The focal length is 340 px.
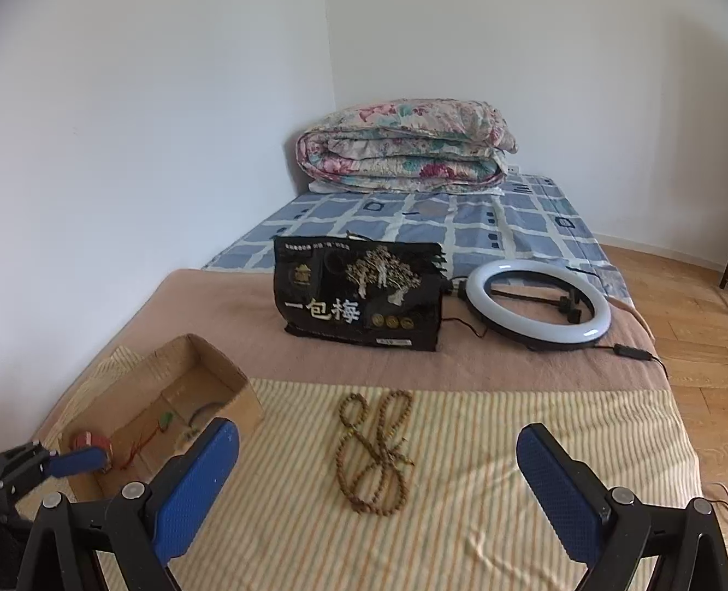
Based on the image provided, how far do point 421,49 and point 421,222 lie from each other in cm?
96.1

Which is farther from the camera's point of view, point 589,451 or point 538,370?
point 538,370

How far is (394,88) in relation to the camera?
1.323 metres

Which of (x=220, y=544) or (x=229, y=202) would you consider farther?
(x=229, y=202)

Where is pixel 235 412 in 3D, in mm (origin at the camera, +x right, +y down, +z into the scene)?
(-139, 123, 327)

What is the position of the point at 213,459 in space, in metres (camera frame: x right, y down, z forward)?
(-0.047, 0.049, 0.086)

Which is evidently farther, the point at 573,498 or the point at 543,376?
the point at 543,376

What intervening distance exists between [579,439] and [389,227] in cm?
67.1

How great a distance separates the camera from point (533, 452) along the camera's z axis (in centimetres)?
8.8

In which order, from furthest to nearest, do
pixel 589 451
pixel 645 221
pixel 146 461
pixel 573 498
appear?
pixel 645 221
pixel 146 461
pixel 589 451
pixel 573 498

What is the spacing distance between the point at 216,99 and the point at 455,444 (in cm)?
96.2

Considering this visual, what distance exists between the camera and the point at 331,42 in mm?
1256

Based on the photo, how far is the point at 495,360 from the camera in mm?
417

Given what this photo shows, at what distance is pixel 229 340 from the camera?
51.0 cm

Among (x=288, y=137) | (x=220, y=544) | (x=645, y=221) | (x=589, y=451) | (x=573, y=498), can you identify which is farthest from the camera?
(x=645, y=221)

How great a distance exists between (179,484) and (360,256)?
0.376 meters

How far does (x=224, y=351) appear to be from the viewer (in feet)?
1.592

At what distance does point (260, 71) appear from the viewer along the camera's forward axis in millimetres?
887

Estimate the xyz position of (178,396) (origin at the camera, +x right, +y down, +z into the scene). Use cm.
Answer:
(-25.7, 13.4, 39.8)

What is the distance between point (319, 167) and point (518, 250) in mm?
737

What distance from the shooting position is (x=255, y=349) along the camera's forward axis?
1.587 ft

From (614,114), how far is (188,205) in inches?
67.09

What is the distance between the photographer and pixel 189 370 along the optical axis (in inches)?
17.25
